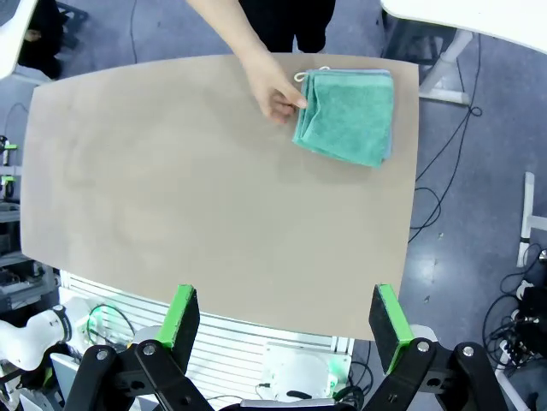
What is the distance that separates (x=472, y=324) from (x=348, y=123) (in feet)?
4.776

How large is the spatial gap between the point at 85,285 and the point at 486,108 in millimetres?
1978

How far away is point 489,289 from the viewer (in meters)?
1.332

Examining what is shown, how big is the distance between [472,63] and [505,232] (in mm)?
906

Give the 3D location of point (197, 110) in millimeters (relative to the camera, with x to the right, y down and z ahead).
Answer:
(-176, -232, 666)

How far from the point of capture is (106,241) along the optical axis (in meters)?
0.743

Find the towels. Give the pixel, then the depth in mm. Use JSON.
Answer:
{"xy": [346, 116], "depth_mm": 549}

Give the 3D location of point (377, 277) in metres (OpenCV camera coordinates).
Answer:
(0.209, 0.134, 0.603)

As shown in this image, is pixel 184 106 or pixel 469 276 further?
pixel 469 276

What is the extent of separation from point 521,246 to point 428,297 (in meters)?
0.594

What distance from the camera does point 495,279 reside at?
1.322 m

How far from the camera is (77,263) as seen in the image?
2.543 feet

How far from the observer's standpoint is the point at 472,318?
1360 millimetres

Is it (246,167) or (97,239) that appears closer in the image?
(246,167)

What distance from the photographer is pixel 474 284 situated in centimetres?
135.2

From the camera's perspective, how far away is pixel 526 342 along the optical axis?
118.9 centimetres

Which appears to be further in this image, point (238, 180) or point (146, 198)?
point (146, 198)

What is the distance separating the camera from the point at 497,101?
126.2 cm
